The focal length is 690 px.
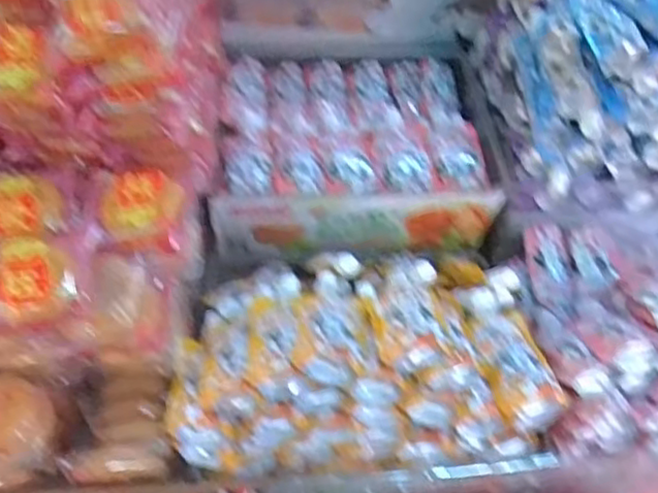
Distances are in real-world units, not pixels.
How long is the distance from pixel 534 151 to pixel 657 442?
0.29 m

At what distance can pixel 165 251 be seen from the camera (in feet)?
1.87

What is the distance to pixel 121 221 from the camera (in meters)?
0.56

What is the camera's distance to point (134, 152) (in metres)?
0.62

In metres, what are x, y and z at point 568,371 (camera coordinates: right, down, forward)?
(0.205, 0.107, 0.592)

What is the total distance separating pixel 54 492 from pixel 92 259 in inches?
7.72

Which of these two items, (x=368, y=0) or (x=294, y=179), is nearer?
(x=294, y=179)

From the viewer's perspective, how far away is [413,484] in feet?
1.96

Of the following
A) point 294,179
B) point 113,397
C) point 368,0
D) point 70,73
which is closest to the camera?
point 70,73

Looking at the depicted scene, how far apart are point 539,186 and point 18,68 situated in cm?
48.9

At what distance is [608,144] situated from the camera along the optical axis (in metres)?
0.67

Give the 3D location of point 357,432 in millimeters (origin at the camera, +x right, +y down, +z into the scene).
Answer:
(24, 153, 567)

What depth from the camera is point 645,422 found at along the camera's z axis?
1.976 ft

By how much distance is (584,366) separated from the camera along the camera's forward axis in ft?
1.94

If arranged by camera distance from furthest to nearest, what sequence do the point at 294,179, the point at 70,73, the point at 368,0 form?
the point at 368,0, the point at 294,179, the point at 70,73

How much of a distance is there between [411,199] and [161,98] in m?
0.26

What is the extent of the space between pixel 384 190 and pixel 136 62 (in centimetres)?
27.0

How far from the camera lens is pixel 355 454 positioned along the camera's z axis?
59.0 centimetres

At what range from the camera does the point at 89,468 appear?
1.818 ft

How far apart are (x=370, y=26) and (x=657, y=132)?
1.129 feet

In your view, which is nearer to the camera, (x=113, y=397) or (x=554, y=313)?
(x=113, y=397)

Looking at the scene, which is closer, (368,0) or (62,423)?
(62,423)

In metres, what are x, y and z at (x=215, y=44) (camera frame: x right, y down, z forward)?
(-0.121, -0.215, 0.738)
